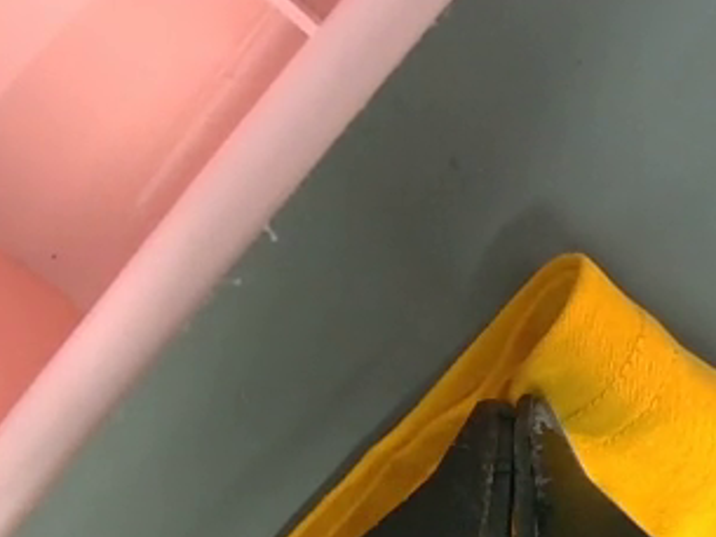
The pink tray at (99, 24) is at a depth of 14.3cm.
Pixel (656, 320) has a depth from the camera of 15.2cm.
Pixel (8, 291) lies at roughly 14.3cm from the camera.
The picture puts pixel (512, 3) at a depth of 14.2cm.
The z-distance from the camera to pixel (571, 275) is 14.7cm.
